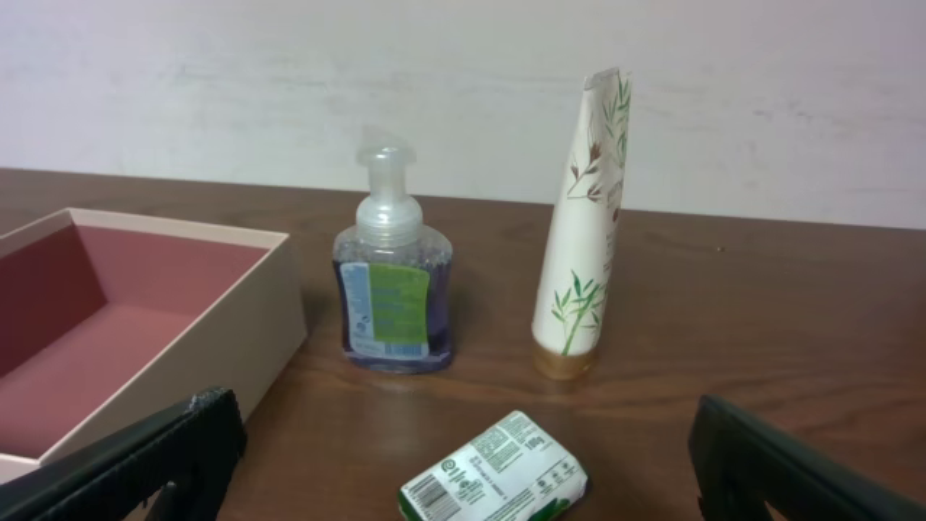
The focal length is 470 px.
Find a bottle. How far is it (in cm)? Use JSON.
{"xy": [394, 253], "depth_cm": 29.2}
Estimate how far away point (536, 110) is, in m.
0.55
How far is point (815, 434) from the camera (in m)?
0.31
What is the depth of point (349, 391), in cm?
32.8
